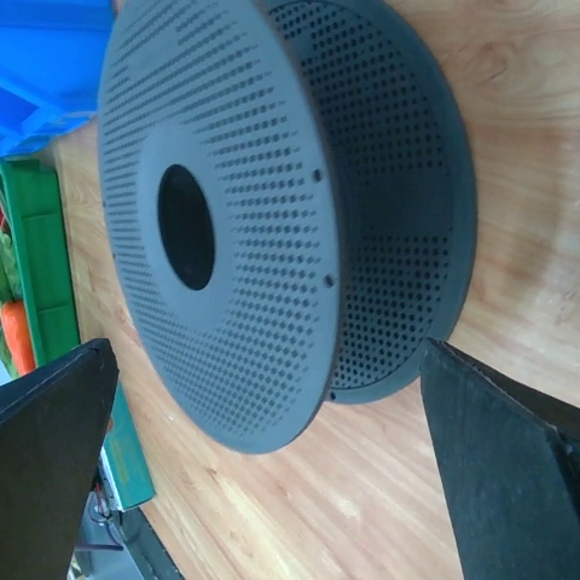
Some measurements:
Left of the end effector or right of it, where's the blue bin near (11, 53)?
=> left
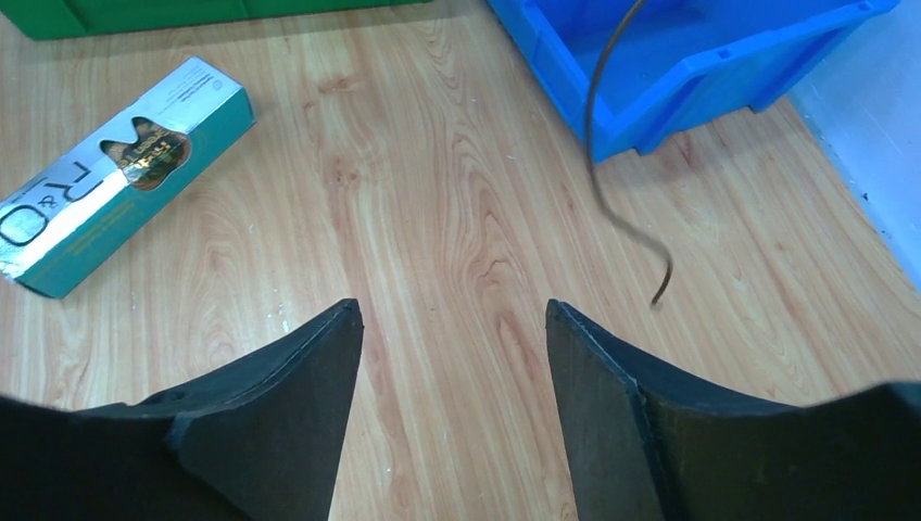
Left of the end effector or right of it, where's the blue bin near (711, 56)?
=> right
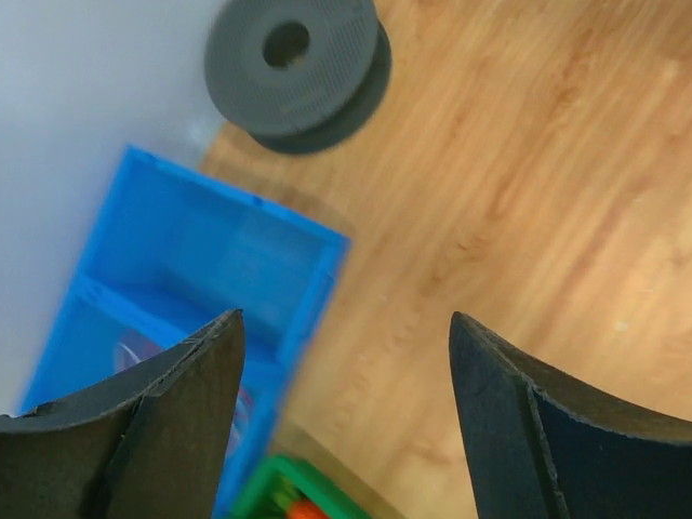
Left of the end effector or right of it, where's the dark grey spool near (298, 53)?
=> left
